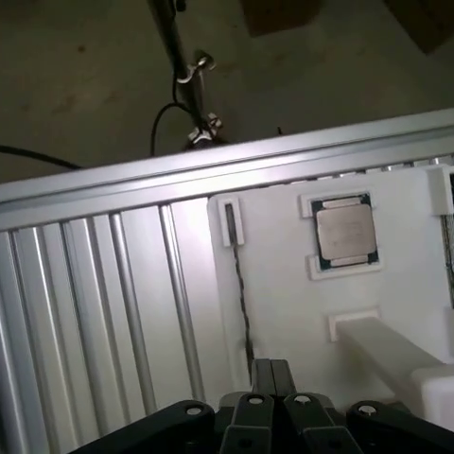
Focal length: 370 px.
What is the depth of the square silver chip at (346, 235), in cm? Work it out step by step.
Real size ≈ 4.8 cm
Edge pixels: (341, 200), (350, 263)
Size in the image = sqrt((350 - 341)^2 + (263 - 200)^2) = 64 px
Distance = focal length * real size / size in the image = 370 * 4.8 / 64 = 27.8 cm
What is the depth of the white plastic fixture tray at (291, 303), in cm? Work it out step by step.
Real size ≈ 18.1 cm
Edge pixels: (221, 307), (447, 277)
Size in the image = sqrt((447 - 221)^2 + (307 - 277)^2) = 228 px
Distance = focal length * real size / size in the image = 370 * 18.1 / 228 = 29.4 cm
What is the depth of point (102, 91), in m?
1.131
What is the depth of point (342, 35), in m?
1.163
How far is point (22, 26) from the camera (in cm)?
113.4
